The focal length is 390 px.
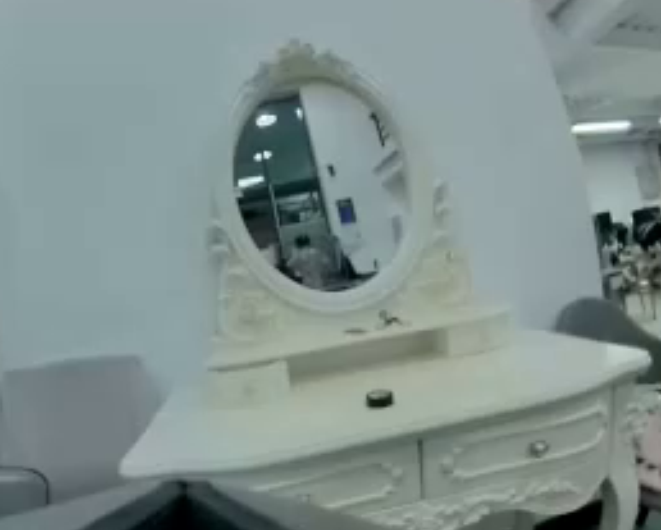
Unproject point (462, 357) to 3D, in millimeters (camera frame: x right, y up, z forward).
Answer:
(306, -204, 904)

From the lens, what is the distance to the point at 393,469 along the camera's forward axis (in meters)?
0.607

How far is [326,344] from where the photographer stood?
2.873 feet

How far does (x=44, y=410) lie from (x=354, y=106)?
1.197m

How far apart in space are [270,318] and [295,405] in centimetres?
26.9

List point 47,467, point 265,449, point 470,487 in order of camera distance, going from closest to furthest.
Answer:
point 265,449 → point 470,487 → point 47,467

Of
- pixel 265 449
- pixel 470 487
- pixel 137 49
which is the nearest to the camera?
pixel 265 449

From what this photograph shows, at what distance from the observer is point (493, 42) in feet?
3.712

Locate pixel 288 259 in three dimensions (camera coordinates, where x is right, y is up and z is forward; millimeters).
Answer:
(-105, 14, 992)

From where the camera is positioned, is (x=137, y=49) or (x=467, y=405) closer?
(x=467, y=405)

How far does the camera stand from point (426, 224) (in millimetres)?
1026

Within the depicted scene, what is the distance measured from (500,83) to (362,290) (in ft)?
2.441

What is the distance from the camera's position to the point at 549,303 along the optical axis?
1122 mm

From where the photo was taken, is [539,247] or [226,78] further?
[539,247]

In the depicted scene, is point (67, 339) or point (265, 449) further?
point (67, 339)

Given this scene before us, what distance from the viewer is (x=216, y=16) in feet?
3.177

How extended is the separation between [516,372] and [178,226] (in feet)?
2.729

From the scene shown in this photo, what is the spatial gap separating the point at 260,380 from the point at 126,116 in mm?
782

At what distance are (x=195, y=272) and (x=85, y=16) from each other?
863mm

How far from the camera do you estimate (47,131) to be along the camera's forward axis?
2.877ft

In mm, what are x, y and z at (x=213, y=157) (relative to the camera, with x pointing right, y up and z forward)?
(-280, 275, 927)

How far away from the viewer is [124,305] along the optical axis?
0.911 metres

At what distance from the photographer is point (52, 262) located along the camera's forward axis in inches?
34.43
